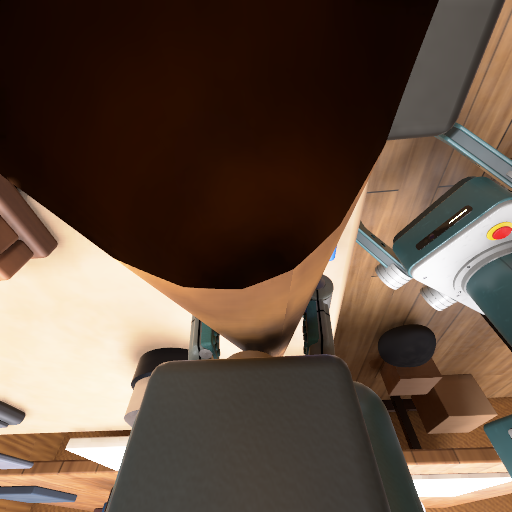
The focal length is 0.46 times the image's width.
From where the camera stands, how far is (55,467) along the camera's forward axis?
0.846 metres

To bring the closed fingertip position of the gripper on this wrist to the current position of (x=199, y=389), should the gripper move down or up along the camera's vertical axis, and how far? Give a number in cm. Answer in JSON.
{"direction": "down", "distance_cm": 1.9}

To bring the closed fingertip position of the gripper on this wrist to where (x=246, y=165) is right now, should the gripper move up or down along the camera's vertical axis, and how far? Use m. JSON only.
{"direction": "up", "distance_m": 0.017}

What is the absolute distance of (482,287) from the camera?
56.7 centimetres

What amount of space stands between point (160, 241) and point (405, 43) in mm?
39

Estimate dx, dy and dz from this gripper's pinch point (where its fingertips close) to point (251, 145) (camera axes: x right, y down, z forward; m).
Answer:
(-0.002, -0.019, -0.079)

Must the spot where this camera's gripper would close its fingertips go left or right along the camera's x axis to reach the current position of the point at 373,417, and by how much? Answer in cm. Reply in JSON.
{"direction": "right", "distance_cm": 2.2}

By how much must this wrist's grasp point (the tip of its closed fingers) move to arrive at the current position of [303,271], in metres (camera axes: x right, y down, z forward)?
(0.003, 0.001, -0.098)

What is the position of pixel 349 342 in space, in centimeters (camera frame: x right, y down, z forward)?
(64.2, 59.4, 170.7)

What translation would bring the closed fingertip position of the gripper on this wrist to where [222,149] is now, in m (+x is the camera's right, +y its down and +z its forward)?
(-0.007, -0.018, -0.079)

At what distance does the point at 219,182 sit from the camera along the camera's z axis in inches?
1.87

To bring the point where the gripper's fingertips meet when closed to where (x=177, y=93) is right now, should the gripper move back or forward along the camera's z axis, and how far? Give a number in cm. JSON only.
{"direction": "back", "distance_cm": 8.8}

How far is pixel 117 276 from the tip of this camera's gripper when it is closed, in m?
0.157

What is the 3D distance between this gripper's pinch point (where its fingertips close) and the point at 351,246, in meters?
0.108

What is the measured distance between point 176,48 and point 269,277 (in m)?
0.075

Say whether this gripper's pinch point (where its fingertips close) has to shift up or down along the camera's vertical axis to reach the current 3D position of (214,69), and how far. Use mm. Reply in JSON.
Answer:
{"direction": "up", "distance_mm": 24}

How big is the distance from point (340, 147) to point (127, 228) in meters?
0.028

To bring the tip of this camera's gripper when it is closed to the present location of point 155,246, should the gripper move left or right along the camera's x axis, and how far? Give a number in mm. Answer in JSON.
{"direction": "left", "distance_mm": 18}

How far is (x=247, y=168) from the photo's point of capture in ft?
0.149

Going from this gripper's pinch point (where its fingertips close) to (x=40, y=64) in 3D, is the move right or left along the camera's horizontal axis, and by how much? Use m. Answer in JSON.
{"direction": "left", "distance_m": 0.019}
